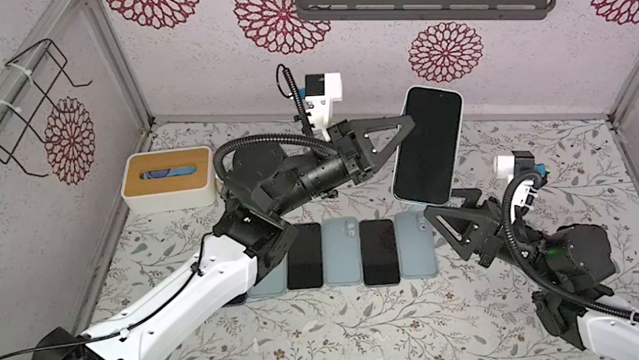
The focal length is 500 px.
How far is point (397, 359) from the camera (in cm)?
87.3
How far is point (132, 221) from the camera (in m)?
1.05
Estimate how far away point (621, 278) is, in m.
0.97
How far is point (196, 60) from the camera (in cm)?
114.0
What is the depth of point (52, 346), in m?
0.43
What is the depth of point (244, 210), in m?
0.61
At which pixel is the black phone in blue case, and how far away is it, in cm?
(380, 261), 97.9 cm
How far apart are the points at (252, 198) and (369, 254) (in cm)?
50.4
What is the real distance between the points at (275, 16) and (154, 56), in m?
0.30
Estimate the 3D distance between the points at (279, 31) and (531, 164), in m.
0.68
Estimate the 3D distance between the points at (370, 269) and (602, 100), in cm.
74.1
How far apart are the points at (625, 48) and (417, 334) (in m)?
0.79
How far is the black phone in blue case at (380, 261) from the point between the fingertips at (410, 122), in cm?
42.4
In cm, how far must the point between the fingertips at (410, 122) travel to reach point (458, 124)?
6.0
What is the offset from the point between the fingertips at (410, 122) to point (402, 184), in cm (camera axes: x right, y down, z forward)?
-1.2, 7.9, -1.0
